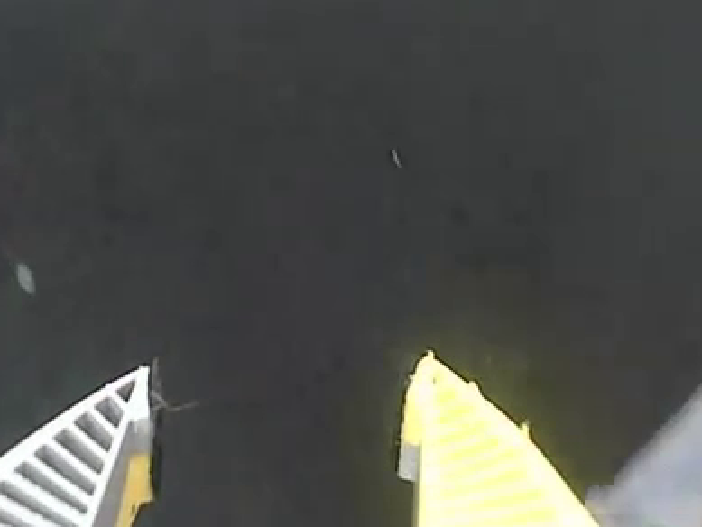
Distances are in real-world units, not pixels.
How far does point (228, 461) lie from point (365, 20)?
182 mm

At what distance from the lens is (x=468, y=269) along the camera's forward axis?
0.314 meters

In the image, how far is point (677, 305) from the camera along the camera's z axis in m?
0.332

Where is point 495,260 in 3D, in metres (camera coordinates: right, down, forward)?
(0.054, -0.001, 0.318)

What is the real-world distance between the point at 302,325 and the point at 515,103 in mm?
129

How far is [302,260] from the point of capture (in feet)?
0.977

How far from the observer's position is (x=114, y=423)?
0.393ft

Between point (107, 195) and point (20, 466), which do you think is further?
point (107, 195)

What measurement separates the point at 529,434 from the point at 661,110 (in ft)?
0.487

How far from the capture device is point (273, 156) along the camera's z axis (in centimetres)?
30.6

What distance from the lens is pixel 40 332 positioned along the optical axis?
0.267 metres

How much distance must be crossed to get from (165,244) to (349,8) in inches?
4.95

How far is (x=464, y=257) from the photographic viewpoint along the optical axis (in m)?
0.315

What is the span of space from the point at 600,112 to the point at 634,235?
0.053 metres

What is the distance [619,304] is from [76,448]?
25.8cm

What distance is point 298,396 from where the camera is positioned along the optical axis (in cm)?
28.5

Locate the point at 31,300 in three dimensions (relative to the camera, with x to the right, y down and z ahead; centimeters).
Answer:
(-10.9, 1.3, 26.9)

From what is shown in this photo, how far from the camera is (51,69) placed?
0.292 meters

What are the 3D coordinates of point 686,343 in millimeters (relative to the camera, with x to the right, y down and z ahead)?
(125, 30, 328)

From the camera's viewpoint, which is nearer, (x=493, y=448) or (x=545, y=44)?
(x=493, y=448)

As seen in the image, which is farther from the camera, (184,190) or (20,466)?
(184,190)
